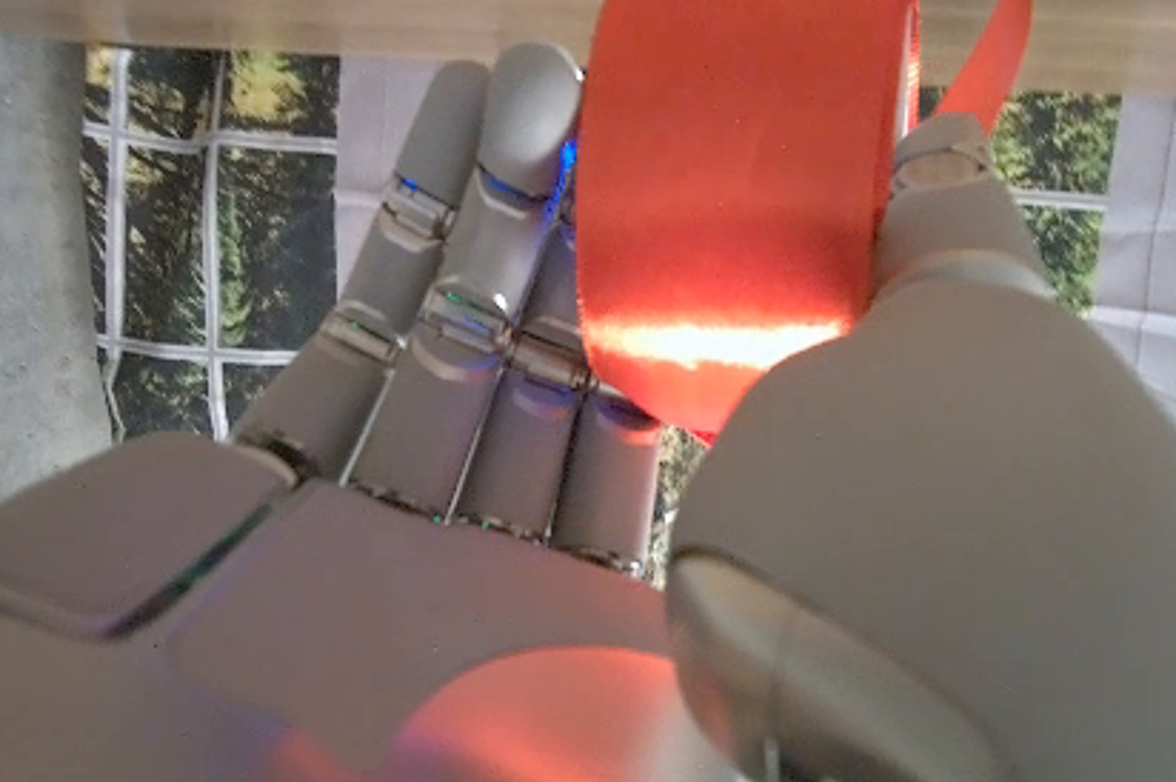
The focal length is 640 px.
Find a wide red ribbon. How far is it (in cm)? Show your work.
Position in the image: (752, 81)
Edge pixels: (603, 8), (884, 199)
Span in the image = sqrt((884 - 603)**2 + (199 - 8)**2) = 340 px
Actual span ~ 4.6 cm
Distance from the camera = focal length * actual span / span in the image = 640 * 4.6 / 340 = 8.7 cm
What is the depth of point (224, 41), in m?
0.590
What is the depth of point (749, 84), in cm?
8.3
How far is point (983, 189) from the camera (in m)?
0.088
